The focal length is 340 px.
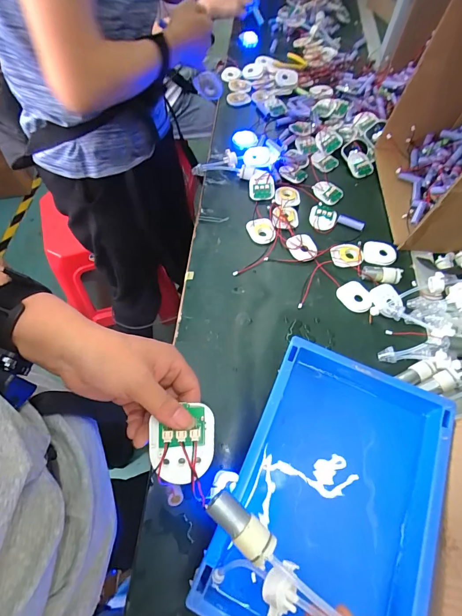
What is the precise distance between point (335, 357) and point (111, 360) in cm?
30.5

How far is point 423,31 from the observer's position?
76.6 centimetres

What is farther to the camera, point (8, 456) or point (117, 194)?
point (117, 194)

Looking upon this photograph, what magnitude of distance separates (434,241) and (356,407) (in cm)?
35.5

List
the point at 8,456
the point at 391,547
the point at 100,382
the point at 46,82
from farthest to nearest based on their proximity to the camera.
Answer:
the point at 46,82
the point at 391,547
the point at 100,382
the point at 8,456

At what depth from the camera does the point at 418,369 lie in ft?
1.702

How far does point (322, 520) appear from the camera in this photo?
16.99 inches

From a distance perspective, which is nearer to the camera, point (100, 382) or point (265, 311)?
point (100, 382)

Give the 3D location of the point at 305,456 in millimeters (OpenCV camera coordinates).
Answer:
(99, 198, 459)

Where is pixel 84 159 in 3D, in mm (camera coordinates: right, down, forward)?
(-241, -244, 566)

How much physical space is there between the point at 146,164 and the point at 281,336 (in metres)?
0.459

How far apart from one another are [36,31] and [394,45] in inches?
30.72

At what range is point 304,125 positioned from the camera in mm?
784

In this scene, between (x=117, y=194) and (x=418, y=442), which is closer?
(x=418, y=442)

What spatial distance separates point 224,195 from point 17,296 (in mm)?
526

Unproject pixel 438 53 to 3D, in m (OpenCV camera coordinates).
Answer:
(0.346, -0.424, 0.571)

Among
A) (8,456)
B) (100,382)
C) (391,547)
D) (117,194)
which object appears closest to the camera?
(8,456)

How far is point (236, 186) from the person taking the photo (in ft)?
2.354

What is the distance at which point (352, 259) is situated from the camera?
628mm

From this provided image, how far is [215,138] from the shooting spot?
0.786 m

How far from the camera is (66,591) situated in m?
0.277

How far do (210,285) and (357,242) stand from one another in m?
0.295

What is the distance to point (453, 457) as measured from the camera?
1.278 ft
